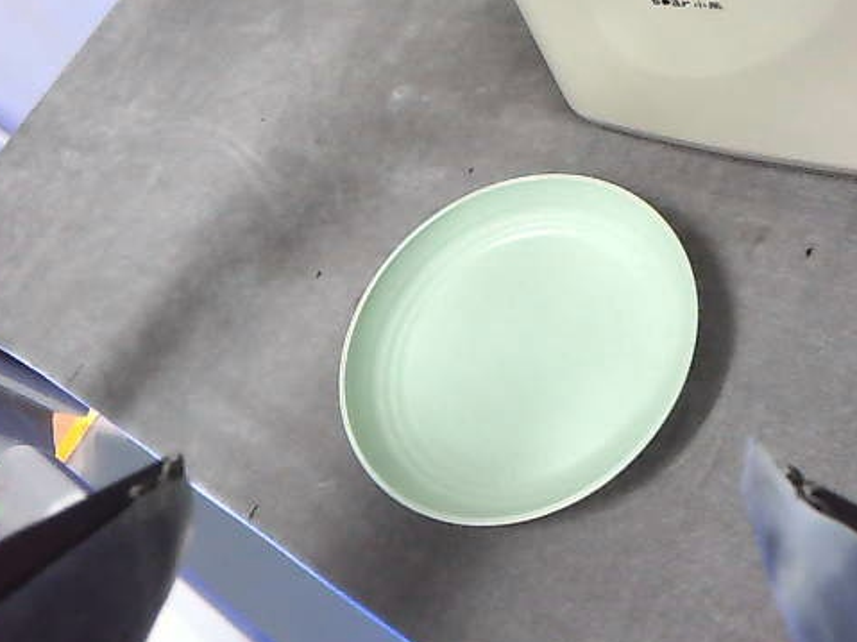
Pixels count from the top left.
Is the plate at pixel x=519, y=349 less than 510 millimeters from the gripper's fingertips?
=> Yep
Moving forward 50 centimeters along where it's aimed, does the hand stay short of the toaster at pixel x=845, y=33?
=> Nope
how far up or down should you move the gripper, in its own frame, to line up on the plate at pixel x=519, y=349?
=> 96 millimeters down
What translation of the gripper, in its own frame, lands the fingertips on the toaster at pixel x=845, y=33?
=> 140 millimeters to the right, then 63 millimeters up, then 209 millimeters forward
